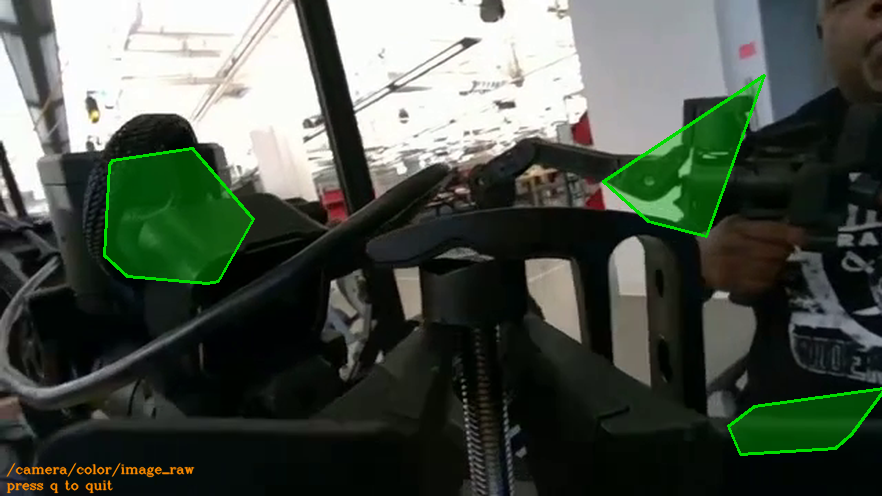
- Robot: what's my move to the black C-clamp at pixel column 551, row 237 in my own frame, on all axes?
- right by 13 mm, up by 26 mm, back by 7 mm
